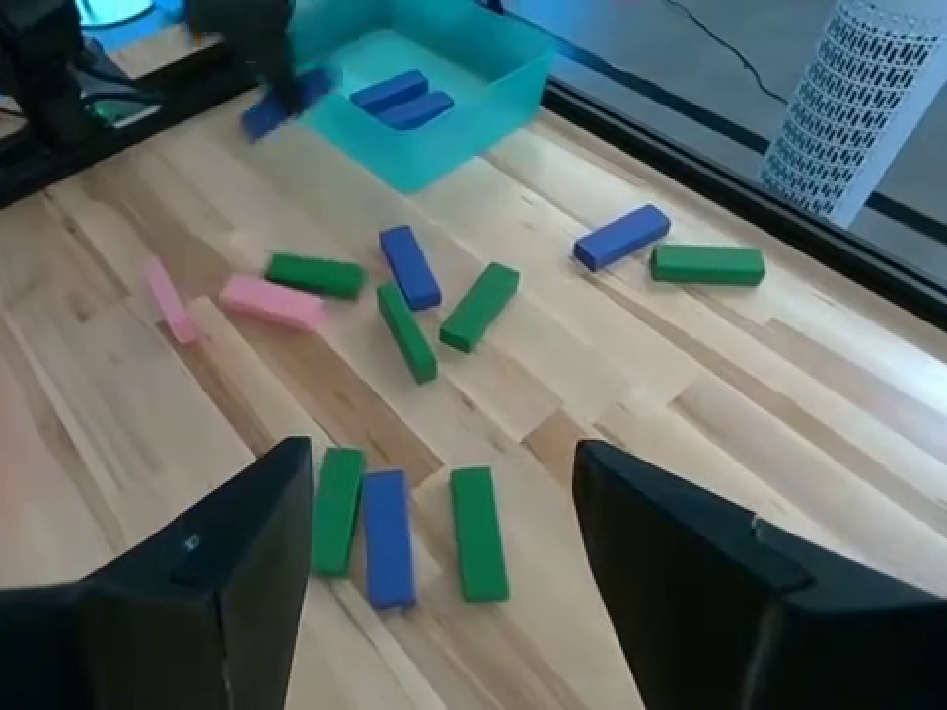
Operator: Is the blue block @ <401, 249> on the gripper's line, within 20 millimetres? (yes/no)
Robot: no
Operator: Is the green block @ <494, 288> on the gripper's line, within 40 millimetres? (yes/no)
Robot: no
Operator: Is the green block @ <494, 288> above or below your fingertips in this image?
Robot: above
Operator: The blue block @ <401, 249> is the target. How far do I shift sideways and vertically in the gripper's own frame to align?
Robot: left by 13 millimetres and down by 40 millimetres
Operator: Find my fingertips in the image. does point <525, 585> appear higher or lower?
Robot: lower
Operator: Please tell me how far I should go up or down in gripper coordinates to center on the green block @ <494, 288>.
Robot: down by 61 millimetres
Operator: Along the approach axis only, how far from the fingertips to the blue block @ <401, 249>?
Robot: roughly 390 millimetres
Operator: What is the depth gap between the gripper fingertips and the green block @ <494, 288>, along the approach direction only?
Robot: roughly 353 millimetres
